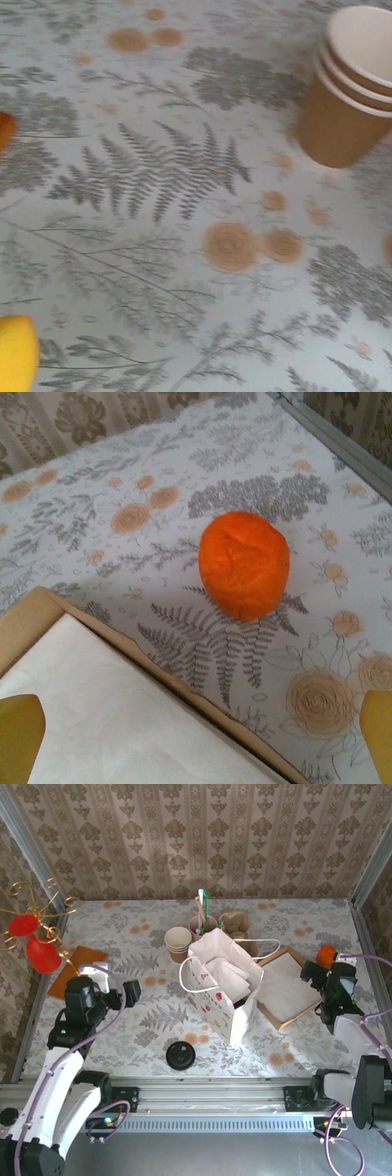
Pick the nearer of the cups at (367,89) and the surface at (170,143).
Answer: The cups at (367,89)
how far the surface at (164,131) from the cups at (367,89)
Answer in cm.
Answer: About 17.0 cm
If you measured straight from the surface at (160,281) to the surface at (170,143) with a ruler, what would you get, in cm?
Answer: About 12.1 cm
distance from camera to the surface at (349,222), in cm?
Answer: About 32.6 cm
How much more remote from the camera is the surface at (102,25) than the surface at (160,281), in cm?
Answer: About 13.4 cm
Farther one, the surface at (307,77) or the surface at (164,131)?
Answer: The surface at (307,77)
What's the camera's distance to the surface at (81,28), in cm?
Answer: About 40.6 cm
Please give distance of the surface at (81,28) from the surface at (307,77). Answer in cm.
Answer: About 23.6 cm
